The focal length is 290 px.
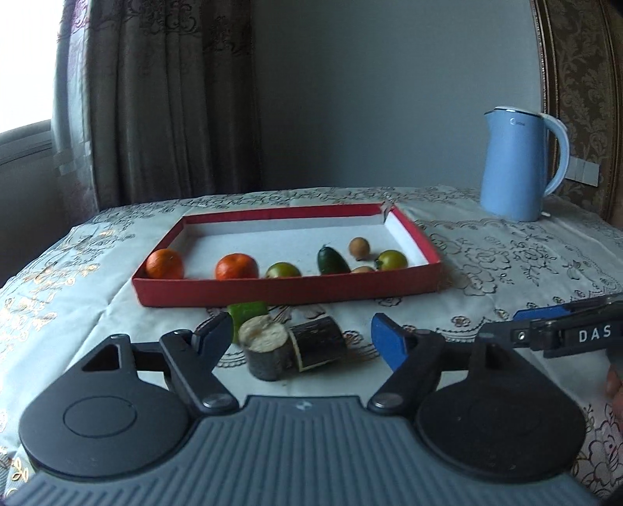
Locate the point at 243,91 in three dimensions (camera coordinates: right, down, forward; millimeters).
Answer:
(-275, -710, 1171)

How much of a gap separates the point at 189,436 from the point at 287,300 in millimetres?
219

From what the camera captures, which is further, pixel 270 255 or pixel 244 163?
pixel 244 163

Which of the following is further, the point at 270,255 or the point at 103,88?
the point at 103,88

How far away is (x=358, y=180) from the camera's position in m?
1.233

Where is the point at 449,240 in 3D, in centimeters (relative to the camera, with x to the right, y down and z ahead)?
(21.4, -1.0, 39.0)

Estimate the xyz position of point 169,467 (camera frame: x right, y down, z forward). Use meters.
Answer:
(-0.025, 0.042, 0.039)

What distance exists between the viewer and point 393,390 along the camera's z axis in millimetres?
61

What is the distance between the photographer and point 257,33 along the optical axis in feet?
3.568

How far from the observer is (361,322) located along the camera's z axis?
24.8 cm

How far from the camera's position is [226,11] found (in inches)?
35.71

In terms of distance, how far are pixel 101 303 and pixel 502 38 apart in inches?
60.63

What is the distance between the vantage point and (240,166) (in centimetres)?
125.5

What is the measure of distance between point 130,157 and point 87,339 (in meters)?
0.612

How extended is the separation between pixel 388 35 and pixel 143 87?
97.3 centimetres

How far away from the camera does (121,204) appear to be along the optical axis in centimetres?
69.9

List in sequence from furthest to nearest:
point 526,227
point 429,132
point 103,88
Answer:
point 429,132 → point 103,88 → point 526,227

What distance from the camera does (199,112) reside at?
888 millimetres

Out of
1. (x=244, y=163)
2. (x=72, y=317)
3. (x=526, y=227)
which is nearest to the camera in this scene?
(x=72, y=317)

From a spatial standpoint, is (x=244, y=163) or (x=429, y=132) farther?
(x=244, y=163)

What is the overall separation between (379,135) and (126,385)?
4.056 ft

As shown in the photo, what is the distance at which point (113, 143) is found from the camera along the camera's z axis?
62.4 centimetres

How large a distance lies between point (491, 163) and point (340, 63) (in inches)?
33.68
